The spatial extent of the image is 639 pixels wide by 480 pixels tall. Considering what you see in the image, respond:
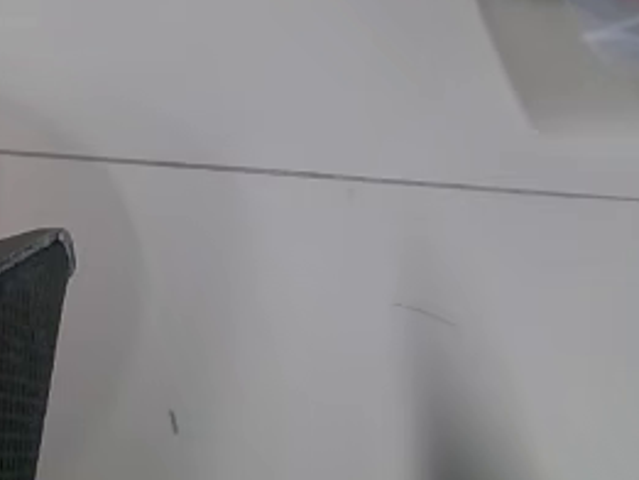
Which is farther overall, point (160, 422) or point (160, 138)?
point (160, 138)

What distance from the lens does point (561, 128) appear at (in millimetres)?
270

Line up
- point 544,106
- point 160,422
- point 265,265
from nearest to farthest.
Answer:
1. point 160,422
2. point 265,265
3. point 544,106

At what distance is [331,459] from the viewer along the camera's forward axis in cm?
16.8

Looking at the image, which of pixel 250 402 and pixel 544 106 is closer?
pixel 250 402

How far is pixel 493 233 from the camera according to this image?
0.229m

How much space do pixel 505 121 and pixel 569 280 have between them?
0.068m

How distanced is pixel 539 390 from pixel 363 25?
0.159m

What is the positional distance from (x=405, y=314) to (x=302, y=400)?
0.034m

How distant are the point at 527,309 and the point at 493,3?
6.40 inches

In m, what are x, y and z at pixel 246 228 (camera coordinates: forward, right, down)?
(0.217, -0.017, -0.003)

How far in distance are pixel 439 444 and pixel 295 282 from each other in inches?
1.93

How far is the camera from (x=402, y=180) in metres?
0.242

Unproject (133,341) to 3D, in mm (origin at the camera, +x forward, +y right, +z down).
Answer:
(184, -36, 19)

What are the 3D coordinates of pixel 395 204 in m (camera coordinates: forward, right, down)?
(0.233, 0.018, -0.009)

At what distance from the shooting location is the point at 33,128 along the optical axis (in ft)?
0.776

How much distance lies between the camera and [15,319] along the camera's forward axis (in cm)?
8.4

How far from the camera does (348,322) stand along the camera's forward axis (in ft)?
0.647

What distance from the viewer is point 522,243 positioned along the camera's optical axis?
226 mm

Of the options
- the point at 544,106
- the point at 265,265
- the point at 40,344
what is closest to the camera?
the point at 40,344

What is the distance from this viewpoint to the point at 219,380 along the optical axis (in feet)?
0.587

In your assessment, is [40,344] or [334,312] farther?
[334,312]

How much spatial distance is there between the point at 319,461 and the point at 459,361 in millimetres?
39
